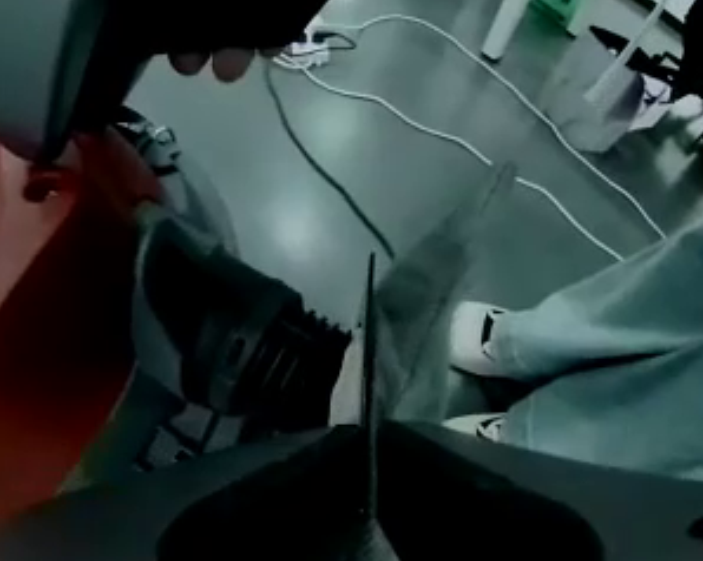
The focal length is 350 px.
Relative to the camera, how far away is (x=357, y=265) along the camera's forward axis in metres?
0.605

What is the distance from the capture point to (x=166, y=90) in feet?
2.347

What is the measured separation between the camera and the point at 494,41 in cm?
88.6

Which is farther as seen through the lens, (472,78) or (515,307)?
(472,78)

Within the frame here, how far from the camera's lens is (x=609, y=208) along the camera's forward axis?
0.750 m

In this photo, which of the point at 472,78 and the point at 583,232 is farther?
the point at 472,78

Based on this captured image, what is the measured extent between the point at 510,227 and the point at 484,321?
23.5cm

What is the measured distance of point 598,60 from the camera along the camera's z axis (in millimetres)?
632

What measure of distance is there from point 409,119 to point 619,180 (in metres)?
0.604

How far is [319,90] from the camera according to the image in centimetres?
77.2

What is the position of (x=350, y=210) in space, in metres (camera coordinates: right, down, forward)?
(-0.003, -0.128, 0.647)

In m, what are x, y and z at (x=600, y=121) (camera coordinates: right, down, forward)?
(0.623, -0.391, 0.723)

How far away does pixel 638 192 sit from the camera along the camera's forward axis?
31.30 inches

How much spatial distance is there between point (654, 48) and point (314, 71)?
1.943 m

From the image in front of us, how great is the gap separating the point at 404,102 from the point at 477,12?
730 mm

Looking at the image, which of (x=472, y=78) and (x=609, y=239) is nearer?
(x=609, y=239)

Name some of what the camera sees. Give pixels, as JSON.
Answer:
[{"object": "black ribbed hose socket", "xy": [232, 335]}]

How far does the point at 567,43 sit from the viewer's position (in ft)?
3.613
